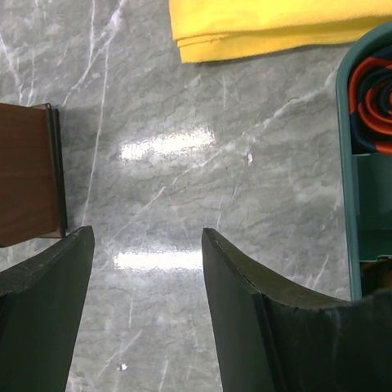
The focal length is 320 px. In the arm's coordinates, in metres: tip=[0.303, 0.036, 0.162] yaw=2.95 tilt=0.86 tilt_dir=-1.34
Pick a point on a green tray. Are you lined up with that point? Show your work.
Green tray: pixel (371, 175)
Where the gripper would land if lowered vertically: (227, 198)
Offset right in the image ≈ 0.107 m
Offset up in the image ≈ 0.022 m
Image right, in the arm's axes = (cos(yaw), sin(yaw)) = (cos(2.95), sin(2.95)) = (-0.982, 0.190)
Image up, in the arm's axes = (-sin(yaw), cos(yaw)) = (-0.190, -0.982)
Move = offset right · image right + offset up · image up = 0.107 · (-0.982, 0.190) + 0.022 · (-0.190, -0.982) = (-0.109, -0.001) m
New position = tip + move = (0.303, 0.036) + (-0.109, -0.001) = (0.194, 0.035) m
Distance to move = √((-0.109)² + (-0.001)²) = 0.109 m
Lined up (within 0.02 m)? 0.109 ≥ 0.02, so no
